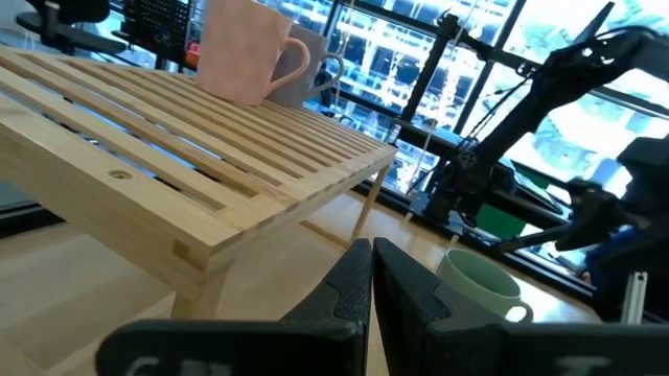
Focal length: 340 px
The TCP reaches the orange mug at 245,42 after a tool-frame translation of 0.100 m left, 0.080 m up and 0.259 m forward.
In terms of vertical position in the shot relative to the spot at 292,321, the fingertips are further up.
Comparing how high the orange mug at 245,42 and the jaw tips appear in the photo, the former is higher.
